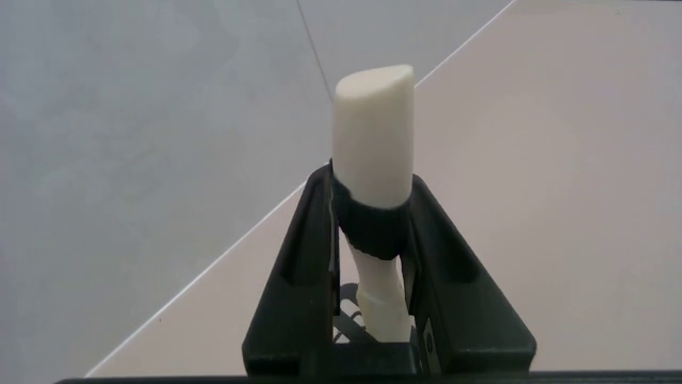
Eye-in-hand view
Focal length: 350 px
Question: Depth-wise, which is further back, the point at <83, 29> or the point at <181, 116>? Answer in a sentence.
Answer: For the point at <83, 29> versus the point at <181, 116>, the deeper object is the point at <181, 116>.

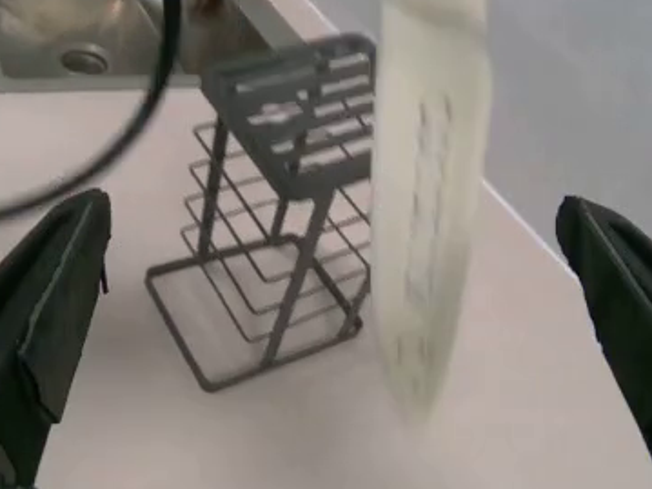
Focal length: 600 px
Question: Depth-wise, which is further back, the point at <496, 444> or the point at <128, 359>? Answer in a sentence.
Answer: For the point at <496, 444> versus the point at <128, 359>, the deeper object is the point at <496, 444>.

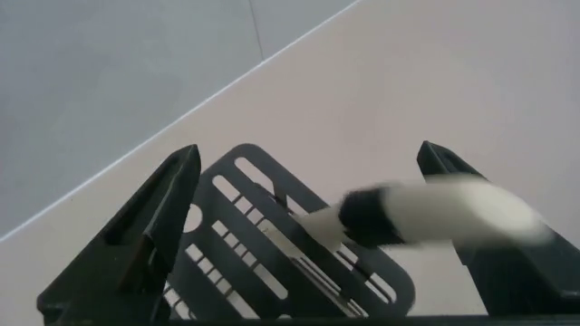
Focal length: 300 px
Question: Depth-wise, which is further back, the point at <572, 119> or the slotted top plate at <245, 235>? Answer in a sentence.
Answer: For the point at <572, 119> versus the slotted top plate at <245, 235>, the deeper object is the point at <572, 119>.

